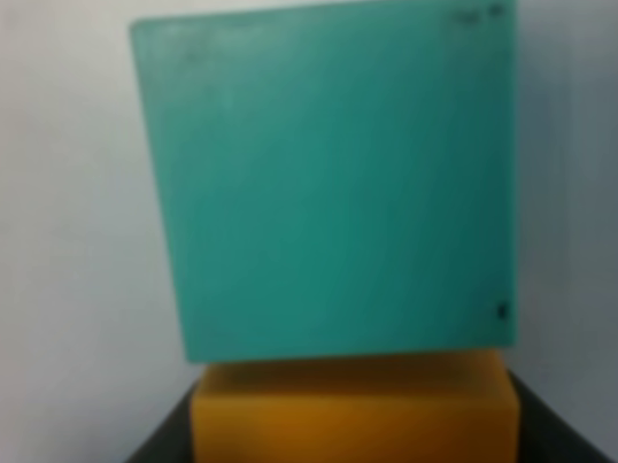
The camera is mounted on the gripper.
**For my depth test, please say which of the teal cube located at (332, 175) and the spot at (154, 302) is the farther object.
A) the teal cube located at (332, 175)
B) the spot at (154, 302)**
B

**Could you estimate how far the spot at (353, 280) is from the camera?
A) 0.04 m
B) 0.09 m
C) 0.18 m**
B

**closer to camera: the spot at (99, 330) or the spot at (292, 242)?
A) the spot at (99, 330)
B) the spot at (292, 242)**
B

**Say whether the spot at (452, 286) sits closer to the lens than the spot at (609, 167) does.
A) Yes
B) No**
A

